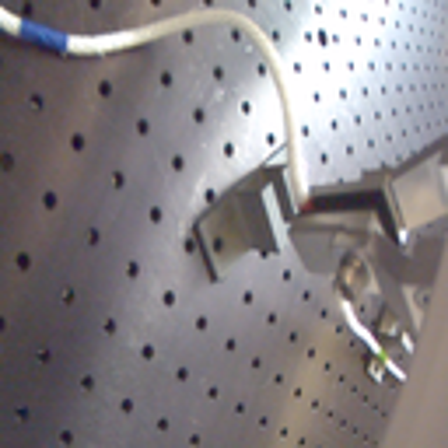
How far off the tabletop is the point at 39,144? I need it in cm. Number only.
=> 0.0
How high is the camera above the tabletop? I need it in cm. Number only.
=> 17.6
